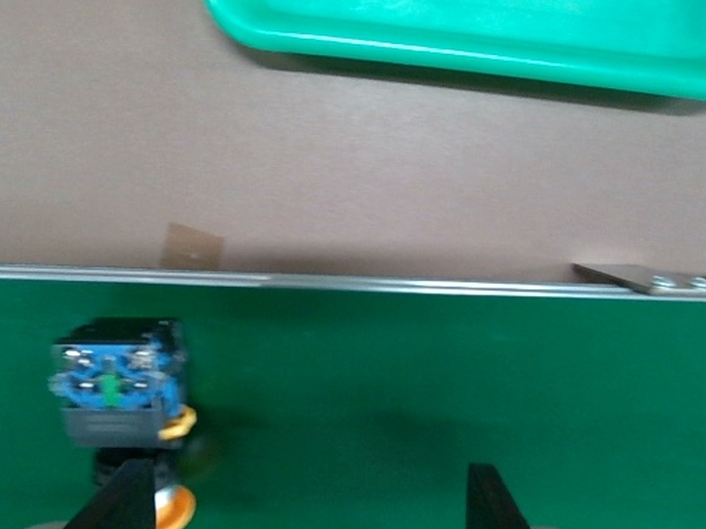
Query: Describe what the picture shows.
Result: A push-button switch with blue contact parts and an orange cap sits on a green surface near two dark gripper fingers, with a brown surface and a green tray beyond a metal rail.
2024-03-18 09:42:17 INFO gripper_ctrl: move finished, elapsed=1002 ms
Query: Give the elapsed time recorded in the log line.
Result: 1002 ms
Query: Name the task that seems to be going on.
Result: Picking up a push-button switch
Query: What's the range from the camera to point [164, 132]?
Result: 258 millimeters
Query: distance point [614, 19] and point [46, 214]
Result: 287 millimeters
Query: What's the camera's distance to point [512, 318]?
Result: 198 millimeters
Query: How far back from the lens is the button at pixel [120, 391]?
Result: 176 millimeters
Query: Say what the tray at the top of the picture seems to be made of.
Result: The tray seems to be made of shiny plastic.
